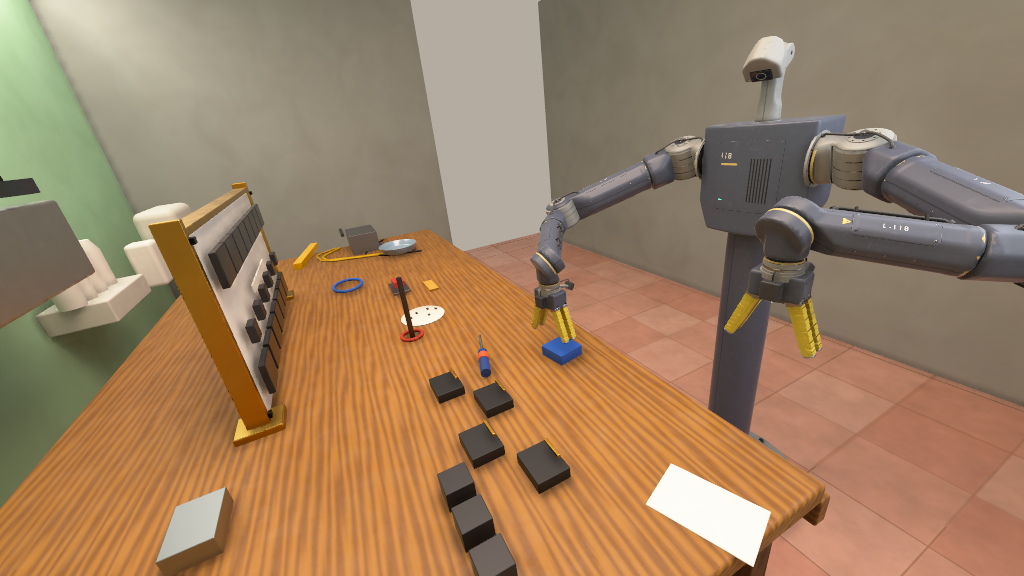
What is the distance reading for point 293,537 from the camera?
0.751m

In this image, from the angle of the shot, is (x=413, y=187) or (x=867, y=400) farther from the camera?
(x=413, y=187)

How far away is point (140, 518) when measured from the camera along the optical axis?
0.830 m

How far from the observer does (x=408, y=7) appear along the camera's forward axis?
3455 millimetres

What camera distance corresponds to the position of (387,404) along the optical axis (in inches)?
43.15

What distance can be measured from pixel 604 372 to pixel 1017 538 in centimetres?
153.7

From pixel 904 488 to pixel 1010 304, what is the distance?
1.034 meters

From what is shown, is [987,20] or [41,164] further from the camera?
[41,164]

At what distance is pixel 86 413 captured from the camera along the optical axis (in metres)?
1.217

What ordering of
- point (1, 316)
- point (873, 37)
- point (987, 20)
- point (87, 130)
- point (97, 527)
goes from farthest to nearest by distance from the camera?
point (87, 130)
point (873, 37)
point (987, 20)
point (1, 316)
point (97, 527)

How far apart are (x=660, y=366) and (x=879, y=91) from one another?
177.7cm

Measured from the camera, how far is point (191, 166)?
3.113 metres

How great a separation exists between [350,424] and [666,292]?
2842 mm

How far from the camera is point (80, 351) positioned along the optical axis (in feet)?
6.661

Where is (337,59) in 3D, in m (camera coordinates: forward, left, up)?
(3.335, 1.510, 1.977)

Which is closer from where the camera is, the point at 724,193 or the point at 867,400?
the point at 724,193

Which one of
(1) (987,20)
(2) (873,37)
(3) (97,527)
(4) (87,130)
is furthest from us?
(4) (87,130)

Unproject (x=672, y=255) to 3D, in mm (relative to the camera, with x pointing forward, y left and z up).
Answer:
(3383, -1409, 285)

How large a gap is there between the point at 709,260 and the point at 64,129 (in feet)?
14.914

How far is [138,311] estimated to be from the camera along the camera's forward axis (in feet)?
8.836

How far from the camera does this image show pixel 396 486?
835mm

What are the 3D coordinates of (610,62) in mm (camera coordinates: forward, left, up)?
(3424, -875, 2003)

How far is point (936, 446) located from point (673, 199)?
216.5 centimetres
